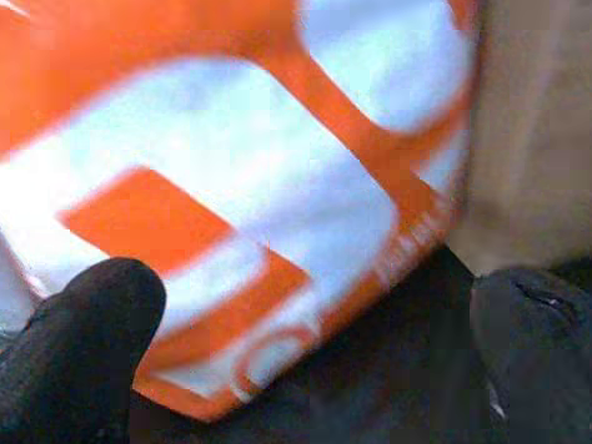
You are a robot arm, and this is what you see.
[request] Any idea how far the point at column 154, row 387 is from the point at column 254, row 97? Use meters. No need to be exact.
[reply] About 0.18 m.
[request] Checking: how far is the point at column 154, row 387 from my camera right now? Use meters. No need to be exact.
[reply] About 0.29 m from the camera.
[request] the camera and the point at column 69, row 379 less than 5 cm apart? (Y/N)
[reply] N.
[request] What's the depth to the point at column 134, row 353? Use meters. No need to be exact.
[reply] Close to 0.09 m.
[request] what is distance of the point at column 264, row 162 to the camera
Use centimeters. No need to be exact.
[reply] The depth is 24 cm.
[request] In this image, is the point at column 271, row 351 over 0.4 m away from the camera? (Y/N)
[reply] N.
